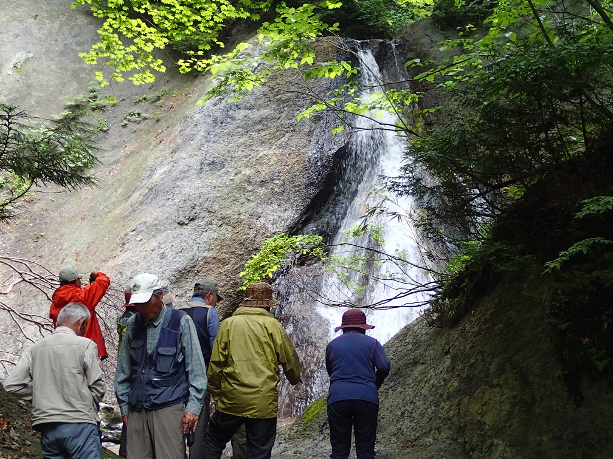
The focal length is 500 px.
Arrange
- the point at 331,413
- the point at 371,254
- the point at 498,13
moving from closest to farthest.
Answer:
the point at 331,413 → the point at 498,13 → the point at 371,254

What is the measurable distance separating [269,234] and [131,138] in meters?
6.95

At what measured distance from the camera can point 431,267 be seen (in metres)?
12.0

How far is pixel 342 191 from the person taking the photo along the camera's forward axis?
1455 cm

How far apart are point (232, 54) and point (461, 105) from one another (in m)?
4.05

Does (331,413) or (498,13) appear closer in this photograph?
(331,413)

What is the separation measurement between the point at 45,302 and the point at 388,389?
28.0 feet

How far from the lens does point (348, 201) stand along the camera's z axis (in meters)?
14.5

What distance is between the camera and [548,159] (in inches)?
223

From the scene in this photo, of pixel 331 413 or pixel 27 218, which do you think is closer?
pixel 331 413

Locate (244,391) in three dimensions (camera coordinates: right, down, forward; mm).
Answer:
(-516, 1340, 4223)

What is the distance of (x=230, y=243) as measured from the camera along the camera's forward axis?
491 inches

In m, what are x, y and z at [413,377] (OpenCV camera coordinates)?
(1.64, 2.26, 7.85)

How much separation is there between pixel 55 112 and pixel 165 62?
4.27 meters

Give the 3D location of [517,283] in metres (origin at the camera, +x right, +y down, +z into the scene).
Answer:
(2.68, 0.69, 6.47)

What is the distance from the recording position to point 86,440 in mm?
3642

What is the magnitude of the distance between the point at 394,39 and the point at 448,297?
40.7 feet

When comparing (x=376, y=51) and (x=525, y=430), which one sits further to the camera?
(x=376, y=51)

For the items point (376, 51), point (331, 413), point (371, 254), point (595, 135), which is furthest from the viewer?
point (376, 51)

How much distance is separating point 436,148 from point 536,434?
3090 mm

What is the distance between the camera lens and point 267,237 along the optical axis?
12.8m

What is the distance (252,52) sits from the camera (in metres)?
15.6

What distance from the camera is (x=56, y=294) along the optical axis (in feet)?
18.3
